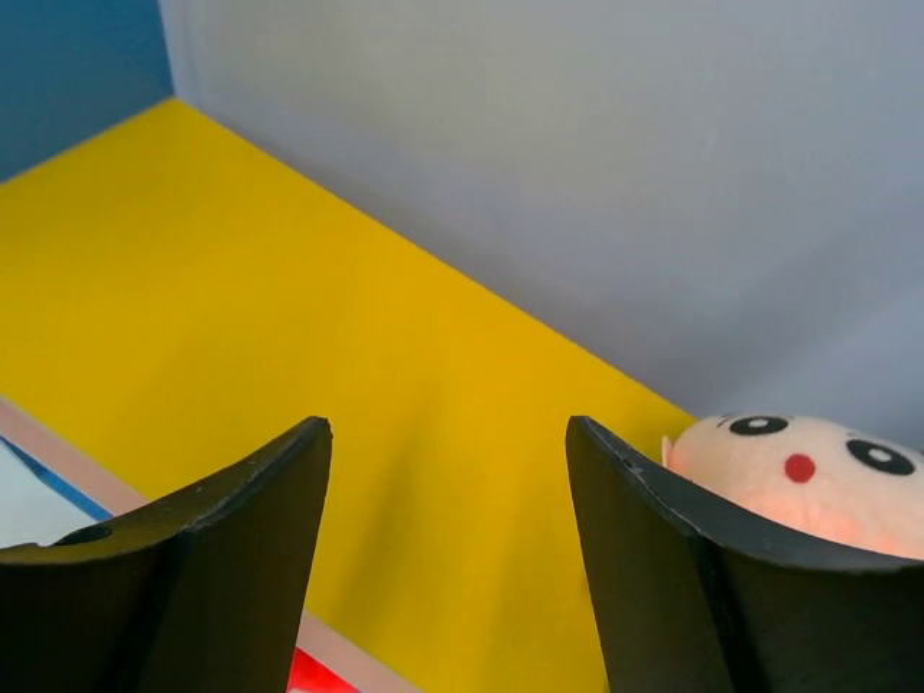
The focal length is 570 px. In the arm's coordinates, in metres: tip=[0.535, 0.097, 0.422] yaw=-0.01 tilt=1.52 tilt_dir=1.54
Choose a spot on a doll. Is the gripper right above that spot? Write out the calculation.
Doll: pixel (809, 478)
Spot straight below the gripper: (375, 561)
Gap right in the image: about 0.148 m
Gap up in the image: about 0.014 m
Image right, in the arm's axes = (cos(yaw), sin(yaw)) = (cos(-0.01), sin(-0.01)) = (1.000, -0.010)
Image up, in the arm's axes = (-sin(yaw), cos(yaw)) = (0.010, 1.000)
Move = gap right * image right + gap up * image up = 0.148 * (1.000, -0.010) + 0.014 * (0.010, 1.000) = (0.148, 0.013) m
Goal = tip + move = (0.535, 0.097) + (0.148, 0.013) = (0.683, 0.110) m
Distance to move = sqrt(0.148^2 + 0.013^2) = 0.149 m
Lined up (within 0.02 m)? 0.149 >= 0.02, so no
